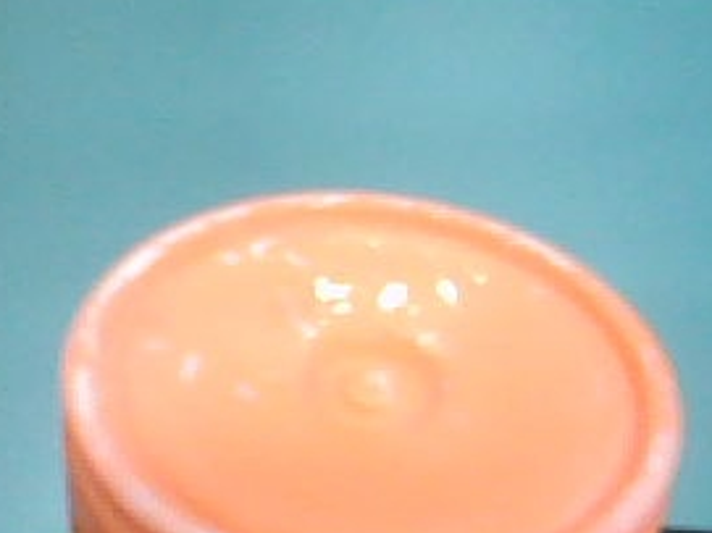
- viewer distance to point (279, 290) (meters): 0.11
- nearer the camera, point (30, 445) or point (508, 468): point (508, 468)
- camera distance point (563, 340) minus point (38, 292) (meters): -1.30
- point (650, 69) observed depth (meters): 1.82
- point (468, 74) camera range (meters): 1.76
